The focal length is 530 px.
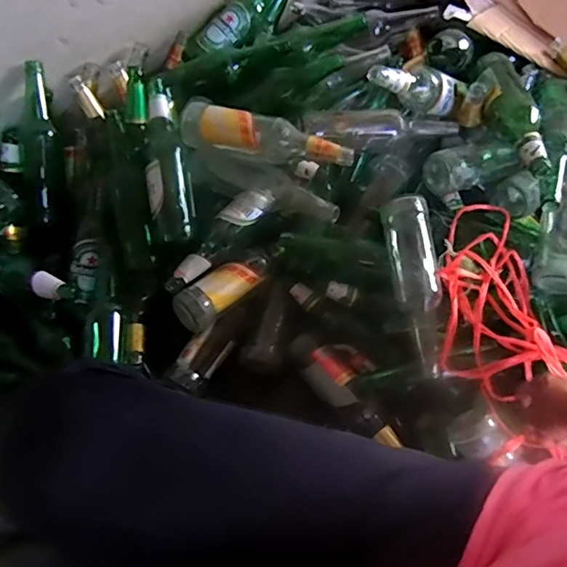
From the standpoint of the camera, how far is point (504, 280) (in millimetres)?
770

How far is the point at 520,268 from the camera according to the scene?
2.515 ft

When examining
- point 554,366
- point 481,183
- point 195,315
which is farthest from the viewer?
point 481,183

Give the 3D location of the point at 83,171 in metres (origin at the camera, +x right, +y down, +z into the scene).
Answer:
(-0.349, -0.196, 0.917)

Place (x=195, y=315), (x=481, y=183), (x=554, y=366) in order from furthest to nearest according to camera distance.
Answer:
(x=481, y=183) → (x=195, y=315) → (x=554, y=366)

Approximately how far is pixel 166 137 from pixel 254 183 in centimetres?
15.3

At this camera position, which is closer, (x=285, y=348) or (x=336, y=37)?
(x=285, y=348)

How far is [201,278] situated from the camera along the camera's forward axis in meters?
0.81

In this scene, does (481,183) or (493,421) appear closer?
(493,421)

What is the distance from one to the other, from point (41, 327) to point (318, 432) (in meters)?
0.63

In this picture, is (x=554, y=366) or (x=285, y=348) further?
(x=285, y=348)

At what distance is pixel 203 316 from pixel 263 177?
0.23 m

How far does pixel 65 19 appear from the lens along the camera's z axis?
815 millimetres

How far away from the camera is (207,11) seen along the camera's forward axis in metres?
0.95

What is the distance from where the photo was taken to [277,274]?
0.87 m

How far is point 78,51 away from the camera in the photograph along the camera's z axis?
867mm

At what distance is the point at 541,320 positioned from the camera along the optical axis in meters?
0.76

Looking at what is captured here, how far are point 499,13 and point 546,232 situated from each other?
391mm

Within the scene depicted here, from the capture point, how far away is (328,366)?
83.0cm

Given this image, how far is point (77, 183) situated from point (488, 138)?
68.5 centimetres

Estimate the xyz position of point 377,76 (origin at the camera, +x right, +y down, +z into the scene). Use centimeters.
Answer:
(14.0, -30.8, 78.3)

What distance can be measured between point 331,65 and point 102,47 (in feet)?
1.27

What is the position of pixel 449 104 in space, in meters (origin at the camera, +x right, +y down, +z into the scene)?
(0.272, -0.293, 0.860)
